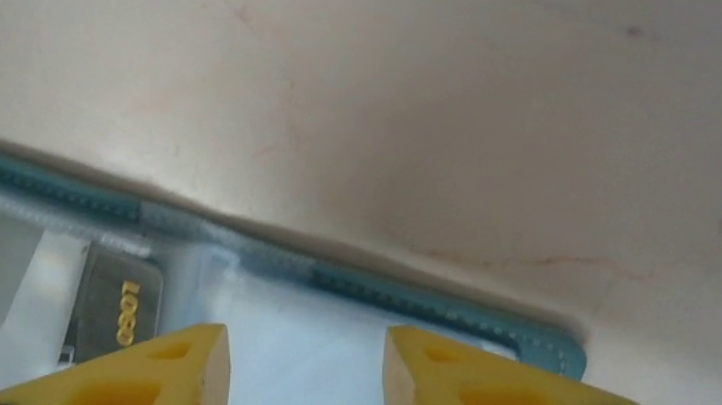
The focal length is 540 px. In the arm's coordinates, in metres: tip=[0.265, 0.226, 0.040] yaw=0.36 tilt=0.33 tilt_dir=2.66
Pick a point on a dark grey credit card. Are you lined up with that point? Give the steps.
Dark grey credit card: at (114, 308)
Where the gripper would land: (332, 284)
Offset right in the image ≈ -0.050 m
Offset up in the image ≈ -0.008 m
Image right, in the arm's axes = (cos(yaw), sin(yaw)) = (cos(0.36), sin(0.36)) = (0.936, 0.352)
Image up, in the arm's axes = (-sin(yaw), cos(yaw)) = (-0.352, 0.936)
Move = offset right · image right + offset up · image up = -0.050 · (0.936, 0.352) + (-0.008) · (-0.352, 0.936) = (-0.044, -0.025) m
Target = tip + move = (0.265, 0.226) + (-0.044, -0.025) = (0.221, 0.201) m
Length of the move = √((-0.044)² + (-0.025)²) = 0.051 m
Lined up (within 0.02 m)? 0.051 ≥ 0.02, so no
